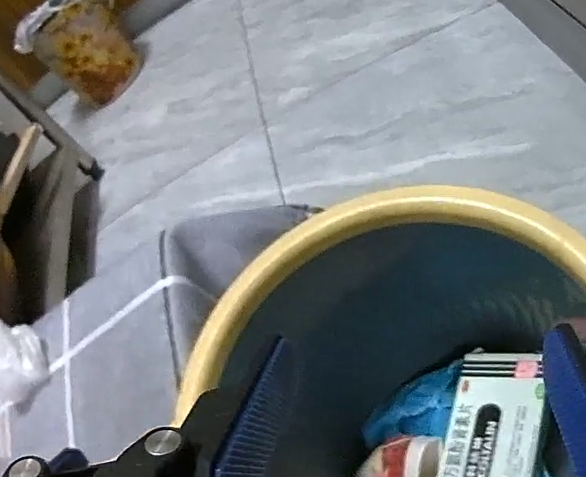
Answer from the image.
Q1. Depth reading at the plastic wad located at [7, 357]?
A: 41.6 cm
B: 9.6 cm
C: 4.6 cm
D: 19.9 cm
A1. A

Q2. Depth reading at the yellow-rimmed bin located at [288, 246]?
A: 14.8 cm
B: 63.3 cm
C: 30.6 cm
A2. C

Q3. Depth reading at the spot at pixel [118, 413]?
A: 21.5 cm
B: 7.7 cm
C: 35.8 cm
D: 12.9 cm
A3. C

Q4. Depth reading at the spot at pixel [462, 111]?
A: 64.6 cm
B: 43.2 cm
A4. A

